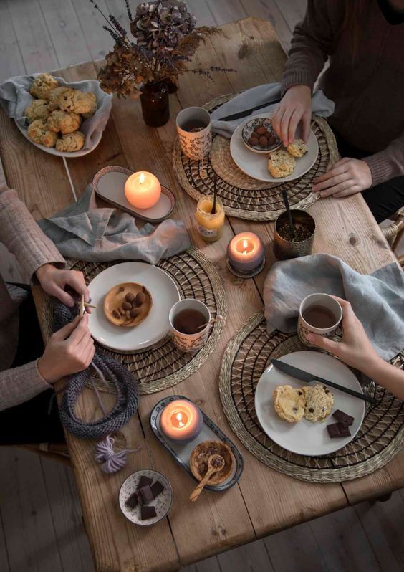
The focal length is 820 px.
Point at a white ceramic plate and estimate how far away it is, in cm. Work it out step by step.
Location: (305, 429)
Edges: (266, 433), (352, 374)
Apparent size = sqrt((352 - 266)^2 + (433 - 374)^2) = 104 px
Real size ≈ 19.9 cm
Distance from the camera = focal length * real size / apparent size = 820 * 19.9 / 104 = 156.9 cm
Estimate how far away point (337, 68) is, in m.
2.030
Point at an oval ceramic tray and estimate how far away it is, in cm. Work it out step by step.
Location: (188, 447)
Edges: (152, 409), (239, 477)
Apparent size = sqrt((239 - 152)^2 + (477 - 409)^2) = 110 px
Real size ≈ 21.0 cm
Distance from the camera = focal length * real size / apparent size = 820 * 21.0 / 110 = 156.5 cm
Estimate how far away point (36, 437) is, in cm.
185.7
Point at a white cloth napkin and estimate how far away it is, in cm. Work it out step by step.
Location: (258, 99)
Edges: (211, 115), (327, 97)
Apparent size = sqrt((327 - 211)^2 + (115 - 97)^2) = 117 px
Real size ≈ 27.4 cm
Distance from the camera = focal length * real size / apparent size = 820 * 27.4 / 117 = 192.0 cm
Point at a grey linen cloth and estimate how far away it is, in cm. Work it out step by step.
Location: (111, 234)
Edges: (38, 223), (188, 245)
Apparent size = sqrt((188 - 38)^2 + (245 - 223)^2) = 152 px
Real size ≈ 32.5 cm
Distance from the camera = focal length * real size / apparent size = 820 * 32.5 / 152 = 175.3 cm
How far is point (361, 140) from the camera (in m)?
2.107
